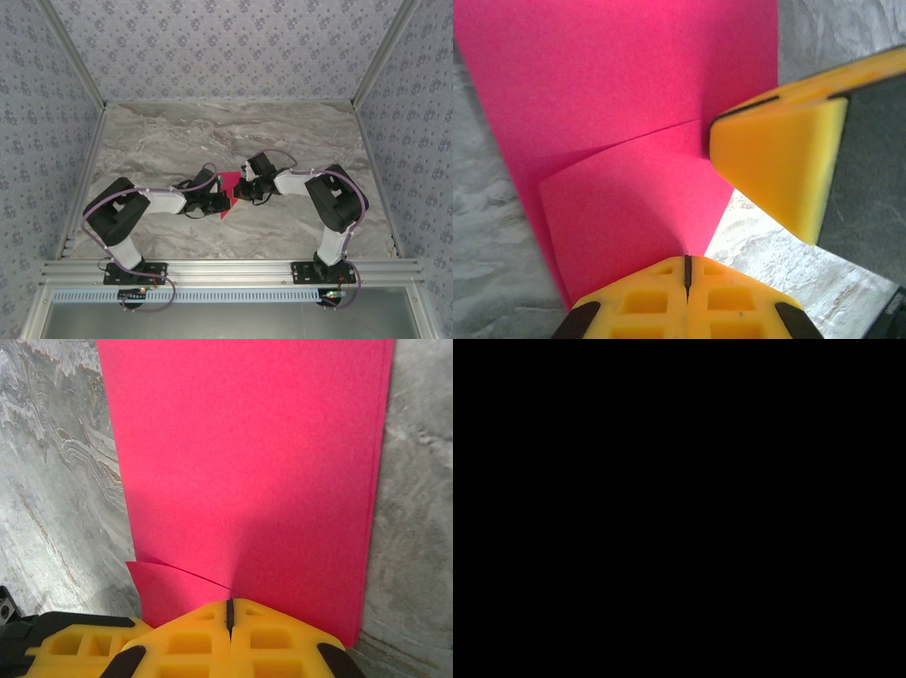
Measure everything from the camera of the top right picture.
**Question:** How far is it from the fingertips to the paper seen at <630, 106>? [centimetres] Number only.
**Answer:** 5.8

